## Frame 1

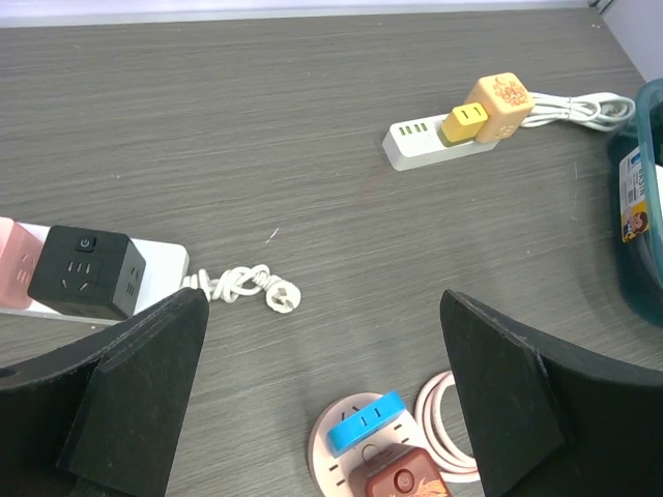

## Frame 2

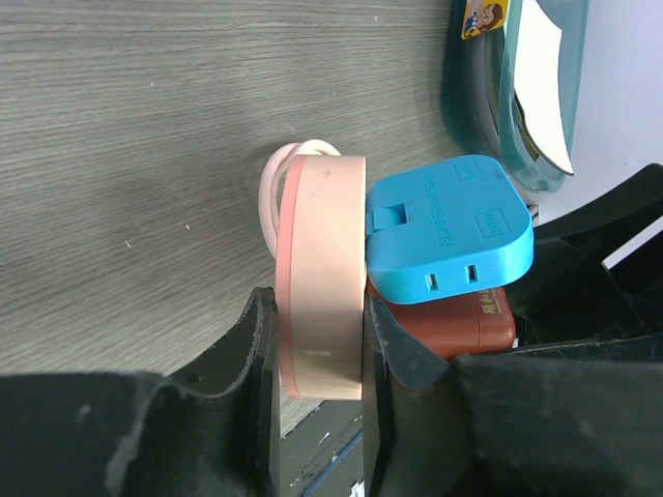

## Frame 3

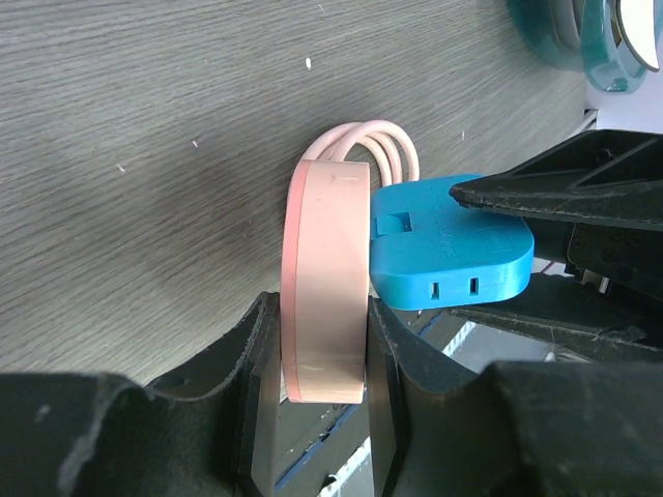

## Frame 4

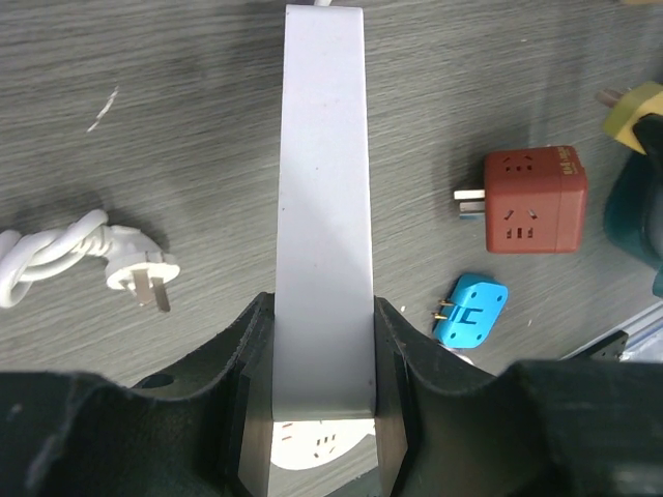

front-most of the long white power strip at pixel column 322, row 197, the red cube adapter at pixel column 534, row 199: long white power strip
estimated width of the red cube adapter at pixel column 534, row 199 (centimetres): 8.5
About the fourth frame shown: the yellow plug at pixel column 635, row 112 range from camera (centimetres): 24.5
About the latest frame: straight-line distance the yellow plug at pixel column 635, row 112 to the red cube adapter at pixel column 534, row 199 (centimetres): 8.1
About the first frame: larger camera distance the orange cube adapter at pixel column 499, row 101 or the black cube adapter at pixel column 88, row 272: orange cube adapter
